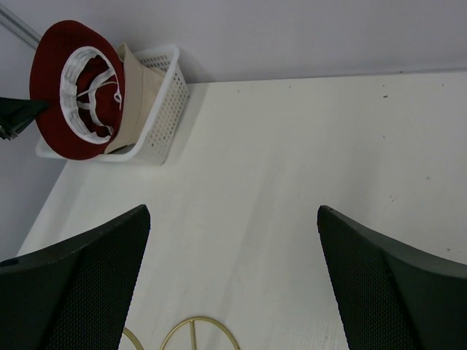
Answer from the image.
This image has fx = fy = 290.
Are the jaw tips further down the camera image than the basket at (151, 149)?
yes
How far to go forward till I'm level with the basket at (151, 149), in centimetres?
29.7 centimetres
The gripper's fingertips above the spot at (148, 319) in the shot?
yes
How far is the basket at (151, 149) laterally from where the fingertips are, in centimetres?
left: 15.9 centimetres
